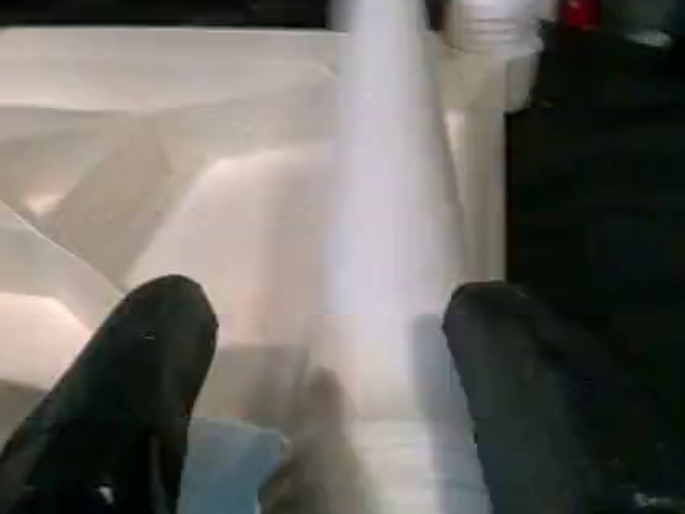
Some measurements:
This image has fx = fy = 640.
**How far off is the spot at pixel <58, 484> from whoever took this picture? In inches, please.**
I'd say 2.4 in.

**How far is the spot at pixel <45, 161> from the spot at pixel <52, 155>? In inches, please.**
About 0.2 in.

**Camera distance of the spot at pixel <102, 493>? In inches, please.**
About 2.4 in.

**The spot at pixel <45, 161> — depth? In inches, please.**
Depth: 12.4 in.

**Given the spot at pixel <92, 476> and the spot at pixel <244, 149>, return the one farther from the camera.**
The spot at pixel <244, 149>, it's more distant.

